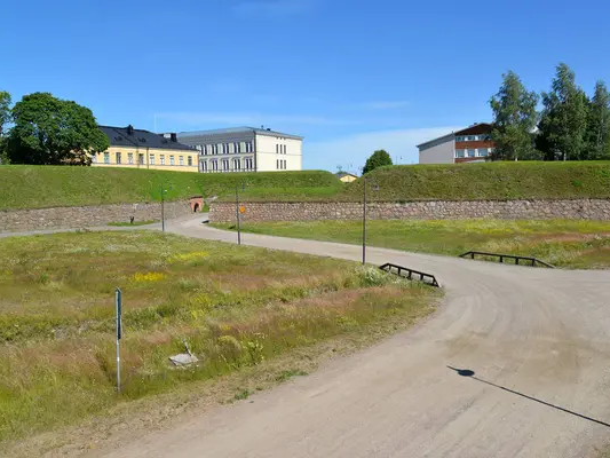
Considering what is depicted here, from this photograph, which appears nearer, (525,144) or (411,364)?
(411,364)

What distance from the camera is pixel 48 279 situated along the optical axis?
25202 mm

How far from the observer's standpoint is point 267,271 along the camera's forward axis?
27731 mm

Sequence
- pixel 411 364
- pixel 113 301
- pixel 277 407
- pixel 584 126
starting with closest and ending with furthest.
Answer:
1. pixel 277 407
2. pixel 411 364
3. pixel 113 301
4. pixel 584 126

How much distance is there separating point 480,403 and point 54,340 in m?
12.9

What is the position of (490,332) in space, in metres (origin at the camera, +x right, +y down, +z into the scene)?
(6.07, 3.39, 15.55)

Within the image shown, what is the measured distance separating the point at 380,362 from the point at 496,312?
305 inches

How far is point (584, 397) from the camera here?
34.0ft

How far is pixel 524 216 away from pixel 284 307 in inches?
1926

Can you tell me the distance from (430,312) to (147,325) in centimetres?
1084

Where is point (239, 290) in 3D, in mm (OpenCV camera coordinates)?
(-3062, 2877, 22277)

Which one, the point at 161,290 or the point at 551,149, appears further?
the point at 551,149

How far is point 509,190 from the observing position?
60.2 m

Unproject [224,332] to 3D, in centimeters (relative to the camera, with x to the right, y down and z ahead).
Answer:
(-244, 315, 1444)

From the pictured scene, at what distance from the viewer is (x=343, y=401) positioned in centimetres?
1019

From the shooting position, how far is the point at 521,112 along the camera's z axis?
237ft

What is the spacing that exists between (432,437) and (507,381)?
3676 mm

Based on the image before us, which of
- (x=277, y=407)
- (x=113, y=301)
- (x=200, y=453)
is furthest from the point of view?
(x=113, y=301)

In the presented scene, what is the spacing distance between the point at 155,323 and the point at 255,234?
3522 centimetres

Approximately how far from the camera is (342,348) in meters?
14.0

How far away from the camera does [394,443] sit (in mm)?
8392

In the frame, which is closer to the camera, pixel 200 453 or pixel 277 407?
pixel 200 453

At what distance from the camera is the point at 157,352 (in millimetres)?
13135
